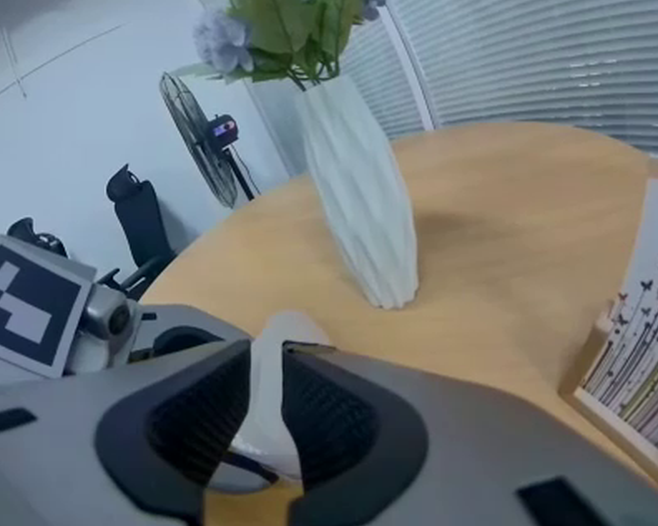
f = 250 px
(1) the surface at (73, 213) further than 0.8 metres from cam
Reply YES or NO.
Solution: YES
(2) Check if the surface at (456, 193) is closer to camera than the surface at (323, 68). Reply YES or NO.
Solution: NO
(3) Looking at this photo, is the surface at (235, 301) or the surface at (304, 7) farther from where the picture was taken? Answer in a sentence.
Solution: Given the surface at (235, 301) and the surface at (304, 7), the farther one from the lens is the surface at (235, 301).
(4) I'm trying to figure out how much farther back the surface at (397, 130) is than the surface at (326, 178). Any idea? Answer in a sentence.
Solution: Measured from the camera, the surface at (397, 130) sits behind the surface at (326, 178) by 0.657 metres.
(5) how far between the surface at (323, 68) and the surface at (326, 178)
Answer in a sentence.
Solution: The 3D distance between the surface at (323, 68) and the surface at (326, 178) comes to 0.079 metres.
